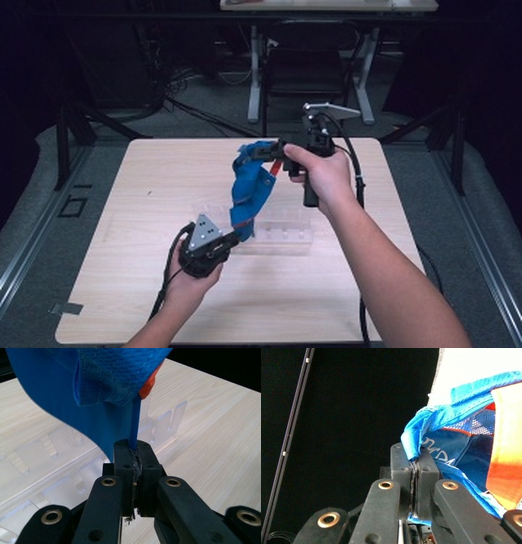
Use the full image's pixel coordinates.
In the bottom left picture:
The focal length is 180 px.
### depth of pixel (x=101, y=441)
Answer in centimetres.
Around 17.5 centimeters.

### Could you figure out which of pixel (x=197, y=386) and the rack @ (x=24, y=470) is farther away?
Pixel (x=197, y=386) lies farther out.

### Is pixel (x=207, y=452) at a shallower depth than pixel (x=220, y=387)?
Yes

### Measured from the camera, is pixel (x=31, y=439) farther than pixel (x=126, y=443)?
Yes

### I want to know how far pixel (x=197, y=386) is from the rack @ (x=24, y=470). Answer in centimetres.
I get 39.7 centimeters.

